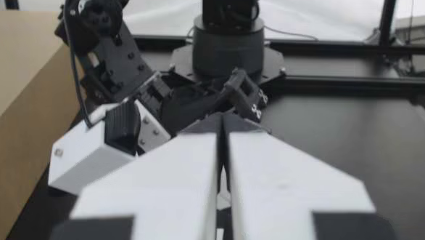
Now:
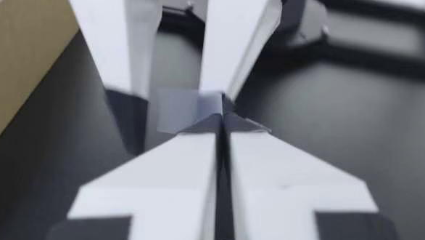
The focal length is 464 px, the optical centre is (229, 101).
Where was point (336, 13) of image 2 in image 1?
[291, 57]
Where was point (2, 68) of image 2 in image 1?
[39, 126]
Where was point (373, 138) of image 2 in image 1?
[330, 144]
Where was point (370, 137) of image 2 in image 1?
[328, 143]
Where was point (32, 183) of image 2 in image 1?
[71, 208]
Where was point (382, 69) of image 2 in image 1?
[334, 93]
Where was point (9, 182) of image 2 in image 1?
[54, 210]
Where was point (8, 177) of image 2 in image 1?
[52, 206]
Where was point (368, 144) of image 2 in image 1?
[326, 148]
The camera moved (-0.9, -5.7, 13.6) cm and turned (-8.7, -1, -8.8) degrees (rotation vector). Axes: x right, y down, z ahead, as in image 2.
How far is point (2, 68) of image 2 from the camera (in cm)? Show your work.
In image 1: (39, 126)
Lens distortion: small
With the camera's turn undone = (39, 126) rotated by (8.7, 1, 8.8) degrees = (51, 27)
Shift in x = 51 − 2 = 49 px
Pixels from centre = 51 − 229 = -178 px
Depth = (focal length × move right − pixels from centre × move ahead) / shift = (464 × (-0.9) − (-178) × 13.6) / 49 = (-417.6 − (-2420.8)) / 49 = 2003.2 / 49 = 40.9 cm
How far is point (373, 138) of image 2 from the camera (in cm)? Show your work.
In image 1: (330, 144)
Lens distortion: small
With the camera's turn undone = (330, 144) rotated by (8.7, 1, 8.8) degrees = (336, 89)
Shift in y = 89 − 138 = -49 px
Pixels from centre = 89 − 101 = -12 px
Depth = (focal length × move down − pixels from centre × move ahead) / shift = (464 × (-5.7) − (-12) × 13.6) / (-49) = (-2644.8 − (-163.2)) / (-49) = -2481.6 / (-49) = 50.6 cm
